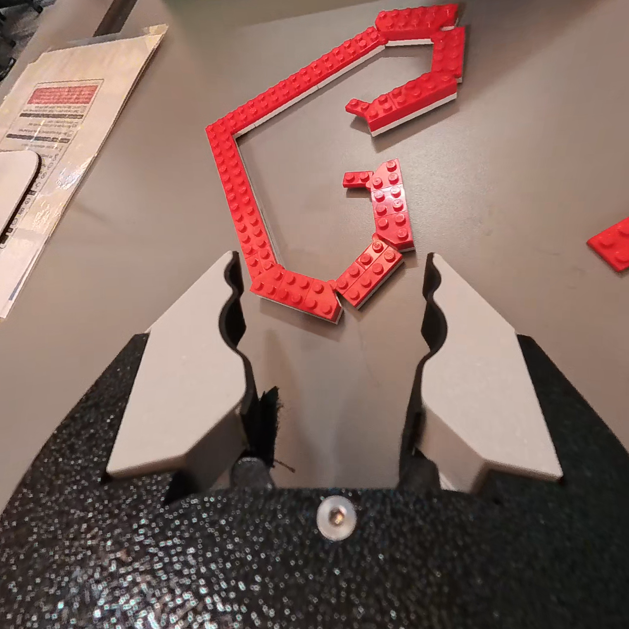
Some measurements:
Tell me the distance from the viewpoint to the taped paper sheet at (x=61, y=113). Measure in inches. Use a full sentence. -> Measured from the camera, the taped paper sheet at (x=61, y=113) is 12.8 in away.
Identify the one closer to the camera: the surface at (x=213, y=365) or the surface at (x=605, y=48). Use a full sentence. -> Comparing the surface at (x=213, y=365) and the surface at (x=605, y=48), the smaller distance from the camera belongs to the surface at (x=213, y=365).
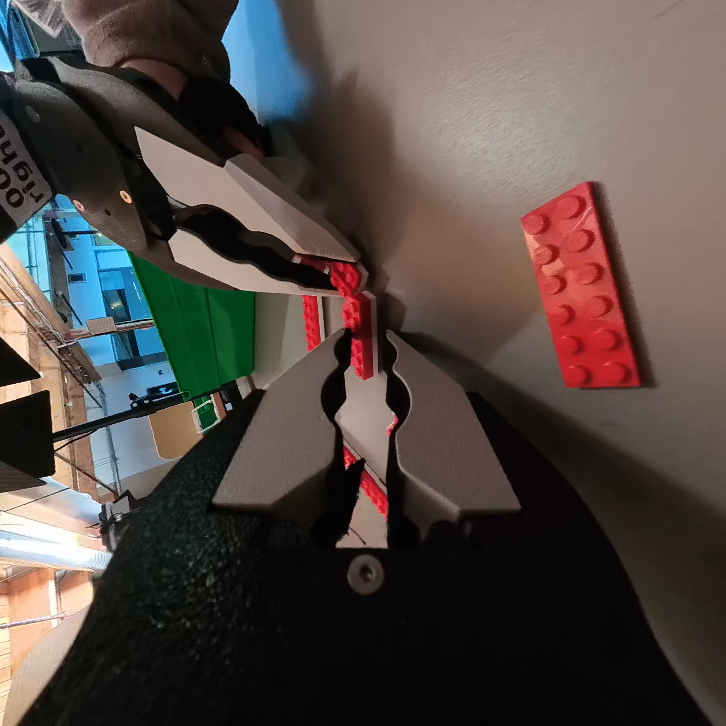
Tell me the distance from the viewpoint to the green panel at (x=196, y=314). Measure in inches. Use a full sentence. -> Measured from the camera, the green panel at (x=196, y=314) is 12.6 in away.
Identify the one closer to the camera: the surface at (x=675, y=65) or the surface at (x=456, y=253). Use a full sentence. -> Comparing the surface at (x=675, y=65) and the surface at (x=456, y=253), the smaller distance from the camera belongs to the surface at (x=675, y=65).
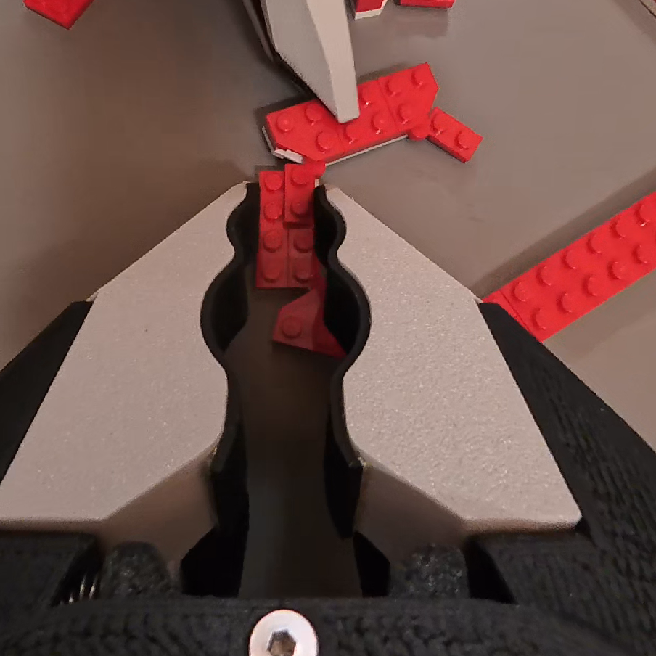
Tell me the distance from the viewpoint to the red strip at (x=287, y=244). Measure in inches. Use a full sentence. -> Measured from the camera, the red strip at (x=287, y=244) is 5.8 in away.
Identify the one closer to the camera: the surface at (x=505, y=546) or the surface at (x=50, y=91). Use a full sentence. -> Comparing the surface at (x=505, y=546) and the surface at (x=50, y=91), the smaller distance from the camera belongs to the surface at (x=505, y=546).
